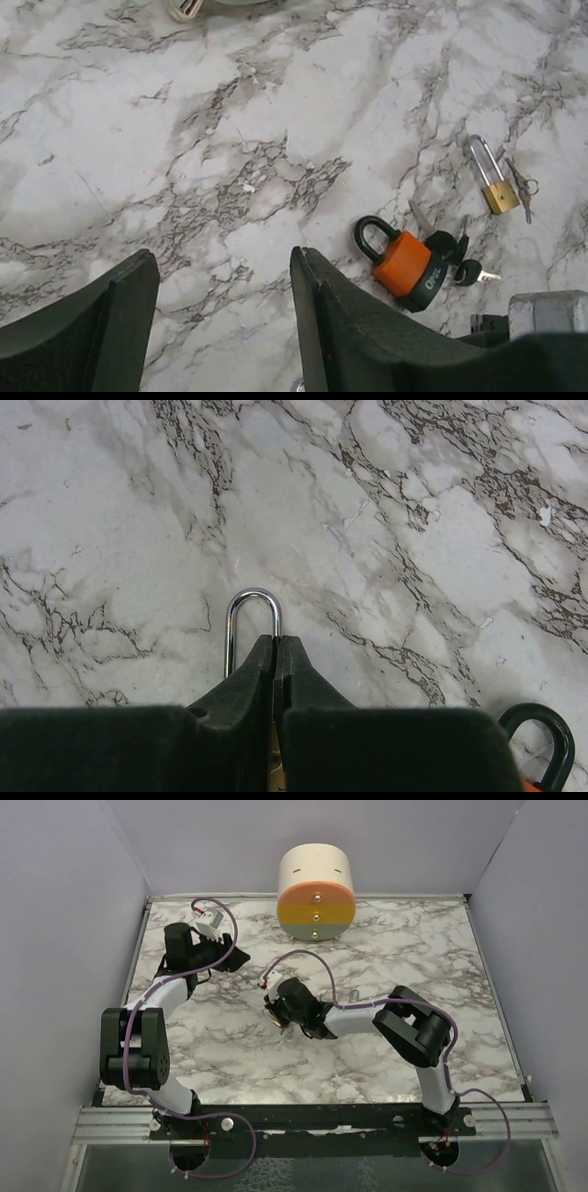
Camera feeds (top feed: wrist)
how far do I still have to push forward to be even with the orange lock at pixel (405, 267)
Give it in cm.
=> approximately 8.7 cm
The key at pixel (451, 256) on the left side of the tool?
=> no
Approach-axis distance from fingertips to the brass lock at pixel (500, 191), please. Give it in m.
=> approximately 0.178 m
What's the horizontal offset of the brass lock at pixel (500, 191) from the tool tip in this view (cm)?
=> right 23.1 cm
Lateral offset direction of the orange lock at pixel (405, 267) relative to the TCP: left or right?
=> right
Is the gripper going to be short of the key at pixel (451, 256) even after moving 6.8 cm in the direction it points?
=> yes
